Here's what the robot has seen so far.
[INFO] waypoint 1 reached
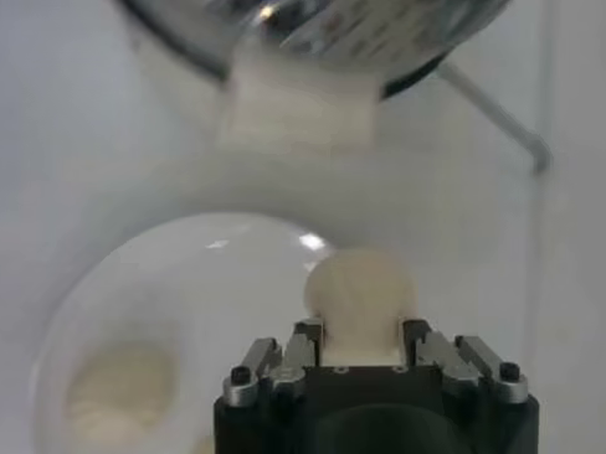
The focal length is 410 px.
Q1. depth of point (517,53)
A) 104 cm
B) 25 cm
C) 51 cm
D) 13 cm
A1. C)

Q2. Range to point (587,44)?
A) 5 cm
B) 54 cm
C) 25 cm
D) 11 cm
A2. B)

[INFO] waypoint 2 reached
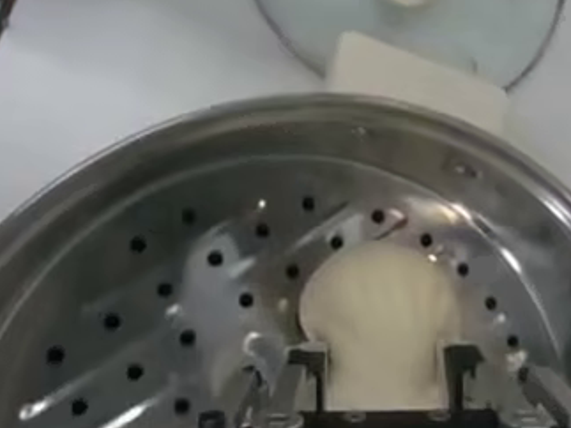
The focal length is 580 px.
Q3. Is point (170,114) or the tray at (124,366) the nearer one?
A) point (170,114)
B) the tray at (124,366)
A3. B)

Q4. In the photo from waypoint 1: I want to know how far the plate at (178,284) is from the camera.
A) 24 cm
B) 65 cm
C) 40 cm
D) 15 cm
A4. C)

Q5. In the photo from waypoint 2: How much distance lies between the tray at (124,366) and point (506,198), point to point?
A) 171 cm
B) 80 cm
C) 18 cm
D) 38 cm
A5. C)

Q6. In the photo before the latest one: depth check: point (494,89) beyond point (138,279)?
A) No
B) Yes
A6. B)

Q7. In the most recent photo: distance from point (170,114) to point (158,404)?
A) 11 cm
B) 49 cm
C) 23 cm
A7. C)

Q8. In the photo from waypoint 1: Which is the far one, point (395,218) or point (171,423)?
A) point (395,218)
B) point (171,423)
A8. A)

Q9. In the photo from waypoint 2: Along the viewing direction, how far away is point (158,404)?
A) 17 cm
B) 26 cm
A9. B)

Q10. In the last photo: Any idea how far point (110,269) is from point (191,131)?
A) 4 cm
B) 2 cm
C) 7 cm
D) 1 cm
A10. C)

